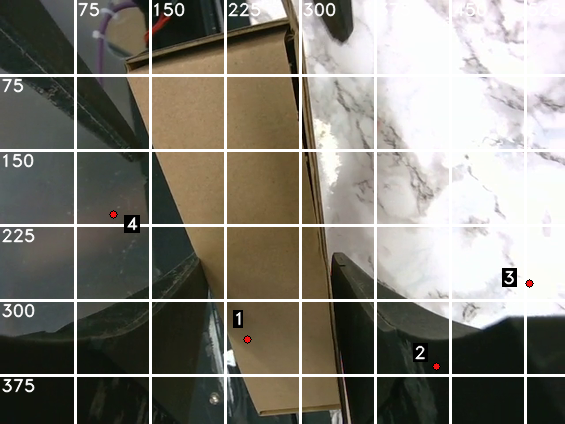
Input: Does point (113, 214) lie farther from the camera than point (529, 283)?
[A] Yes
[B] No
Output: [A] Yes
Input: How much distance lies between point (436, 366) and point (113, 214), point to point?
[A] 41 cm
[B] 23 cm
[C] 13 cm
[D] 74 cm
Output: [A] 41 cm
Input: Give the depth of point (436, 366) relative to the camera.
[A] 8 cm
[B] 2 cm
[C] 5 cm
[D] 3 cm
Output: [C] 5 cm
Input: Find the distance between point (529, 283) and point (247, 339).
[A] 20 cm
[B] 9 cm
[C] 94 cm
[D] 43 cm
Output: [A] 20 cm
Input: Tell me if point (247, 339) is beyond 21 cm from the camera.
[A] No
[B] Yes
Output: [A] No
